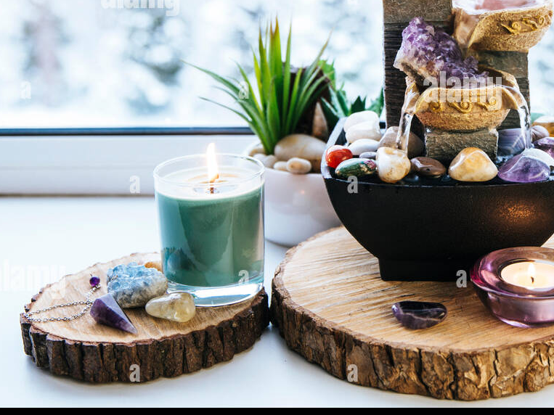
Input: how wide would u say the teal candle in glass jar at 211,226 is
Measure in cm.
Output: 6.1 cm
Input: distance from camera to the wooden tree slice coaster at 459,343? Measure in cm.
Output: 70.2 cm
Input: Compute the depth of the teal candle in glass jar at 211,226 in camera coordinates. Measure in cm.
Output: 74.8 cm
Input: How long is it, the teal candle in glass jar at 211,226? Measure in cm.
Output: 9.5 cm
